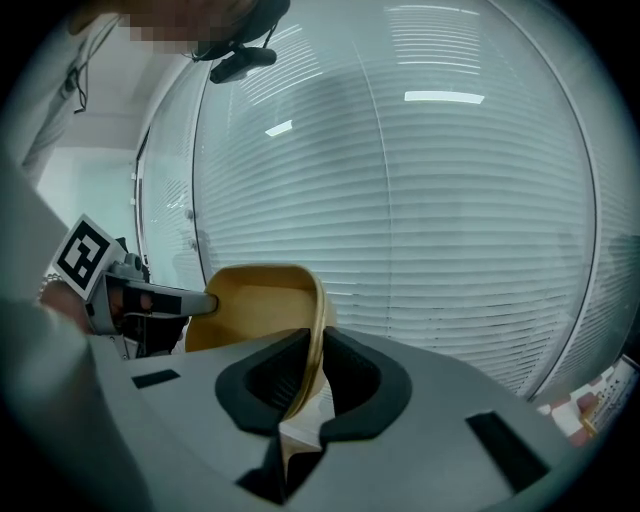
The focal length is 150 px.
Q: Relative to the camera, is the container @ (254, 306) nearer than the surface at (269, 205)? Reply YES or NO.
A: YES
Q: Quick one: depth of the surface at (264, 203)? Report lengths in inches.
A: 12.0 inches
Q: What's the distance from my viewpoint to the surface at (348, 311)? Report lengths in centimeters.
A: 28.1 centimeters
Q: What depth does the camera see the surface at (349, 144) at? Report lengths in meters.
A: 0.222 meters
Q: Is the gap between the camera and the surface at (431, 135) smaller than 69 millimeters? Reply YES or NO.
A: NO
